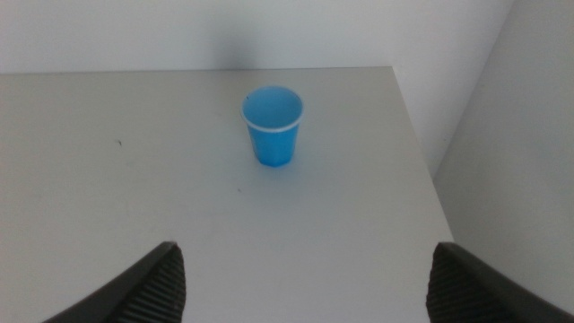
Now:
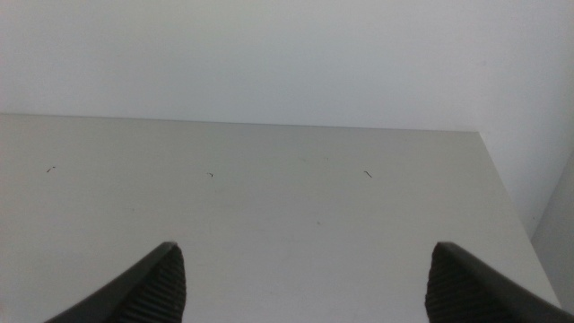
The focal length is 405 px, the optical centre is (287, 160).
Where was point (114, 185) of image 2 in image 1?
[24, 185]
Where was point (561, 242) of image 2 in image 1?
[474, 164]
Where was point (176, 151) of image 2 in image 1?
[86, 133]
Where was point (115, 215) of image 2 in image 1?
[32, 222]
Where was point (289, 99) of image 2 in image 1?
[203, 56]
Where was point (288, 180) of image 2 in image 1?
[213, 153]
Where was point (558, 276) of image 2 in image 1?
[471, 194]
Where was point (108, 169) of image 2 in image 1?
[13, 166]
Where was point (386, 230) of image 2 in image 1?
[313, 196]
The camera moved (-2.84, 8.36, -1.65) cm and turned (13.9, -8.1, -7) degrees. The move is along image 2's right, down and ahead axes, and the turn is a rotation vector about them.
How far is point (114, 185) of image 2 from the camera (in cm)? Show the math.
Same point in image 1: (24, 185)
Lens distortion: small
Corrected for the turn = (24, 185) rotated by (-13.9, 8.1, 7) degrees = (85, 253)
Shift in y = 253 - 185 = 68 px
Pixels from centre = 253 - 160 = 93 px
Depth = (focal length × move down - pixels from centre × move ahead) / shift = (405 × 8.36 - 93 × (-1.65)) / 68 = (3385.8 - (-153.45)) / 68 = 3539.25 / 68 = 52.0 cm
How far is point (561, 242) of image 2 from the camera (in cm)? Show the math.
Same point in image 1: (474, 164)
Lens distortion: small
Corrected for the turn = (474, 164) rotated by (-13.9, 8.1, 7) degrees = (550, 299)
Shift in y = 299 - 242 = 57 px
Pixels from centre = 299 - 160 = 139 px
Depth = (focal length × move down - pixels from centre × move ahead) / shift = (405 × 8.36 - 139 × (-1.65)) / 57 = (3385.8 - (-229.35)) / 57 = 3615.15 / 57 = 63.4 cm
